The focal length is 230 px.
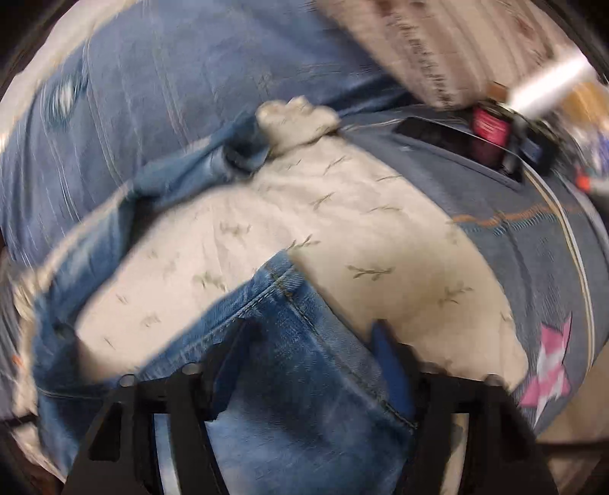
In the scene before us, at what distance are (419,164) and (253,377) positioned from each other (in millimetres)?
228

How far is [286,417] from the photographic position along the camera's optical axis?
11.0 centimetres

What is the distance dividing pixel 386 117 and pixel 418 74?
10.9 cm

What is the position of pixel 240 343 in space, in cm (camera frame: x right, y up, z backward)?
(-3.3, -4.1, -10.7)

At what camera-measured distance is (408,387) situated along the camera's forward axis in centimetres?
6.8

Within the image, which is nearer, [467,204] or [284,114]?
[467,204]

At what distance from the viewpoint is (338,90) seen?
1.055 ft

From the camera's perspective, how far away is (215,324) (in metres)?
0.14

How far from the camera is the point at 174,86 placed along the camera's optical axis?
0.878ft

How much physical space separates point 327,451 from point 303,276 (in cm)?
10.6

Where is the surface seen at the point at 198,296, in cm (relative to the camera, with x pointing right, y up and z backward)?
(-8.3, -2.7, -16.4)

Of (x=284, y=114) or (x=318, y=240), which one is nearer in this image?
(x=318, y=240)

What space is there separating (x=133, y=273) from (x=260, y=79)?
1.116 feet

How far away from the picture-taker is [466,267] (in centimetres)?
13.7

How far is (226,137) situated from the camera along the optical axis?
8.05 inches

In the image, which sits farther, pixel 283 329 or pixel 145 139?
pixel 145 139

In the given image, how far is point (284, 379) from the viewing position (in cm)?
12.1

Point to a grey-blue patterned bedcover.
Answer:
(551, 248)
